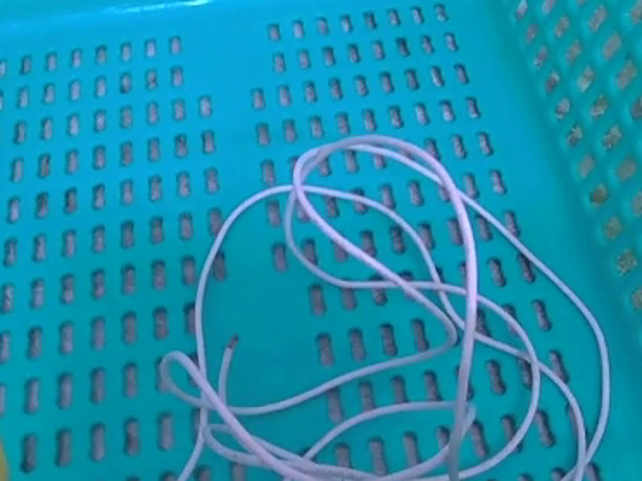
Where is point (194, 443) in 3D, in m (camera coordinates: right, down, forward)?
(-0.033, 0.053, 0.180)

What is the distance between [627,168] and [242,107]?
0.400 ft

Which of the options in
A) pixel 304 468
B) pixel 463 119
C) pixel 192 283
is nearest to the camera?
pixel 304 468

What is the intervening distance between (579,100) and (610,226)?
0.04m

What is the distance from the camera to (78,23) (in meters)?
0.24

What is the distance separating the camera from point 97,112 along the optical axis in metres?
0.23

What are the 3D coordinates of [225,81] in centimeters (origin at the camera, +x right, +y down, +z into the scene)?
(-3.3, -5.5, 23.3)

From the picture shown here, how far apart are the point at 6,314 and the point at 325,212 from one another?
9.8 centimetres

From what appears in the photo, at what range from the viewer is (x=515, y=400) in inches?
7.18

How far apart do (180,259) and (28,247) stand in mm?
47

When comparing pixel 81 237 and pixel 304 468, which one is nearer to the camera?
pixel 304 468

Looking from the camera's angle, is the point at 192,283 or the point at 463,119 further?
the point at 463,119

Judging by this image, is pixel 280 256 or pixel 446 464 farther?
pixel 280 256

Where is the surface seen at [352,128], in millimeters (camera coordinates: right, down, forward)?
(11, -37, 223)

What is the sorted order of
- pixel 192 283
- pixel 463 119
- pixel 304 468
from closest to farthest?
pixel 304 468, pixel 192 283, pixel 463 119

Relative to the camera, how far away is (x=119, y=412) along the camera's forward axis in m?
0.18

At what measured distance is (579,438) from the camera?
0.17 meters

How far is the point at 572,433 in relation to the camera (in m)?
0.18

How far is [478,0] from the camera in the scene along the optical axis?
244mm

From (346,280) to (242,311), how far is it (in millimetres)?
31

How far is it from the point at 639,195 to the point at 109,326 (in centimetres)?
15.0

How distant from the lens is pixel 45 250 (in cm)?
20.6

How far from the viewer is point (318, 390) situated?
18.3 cm
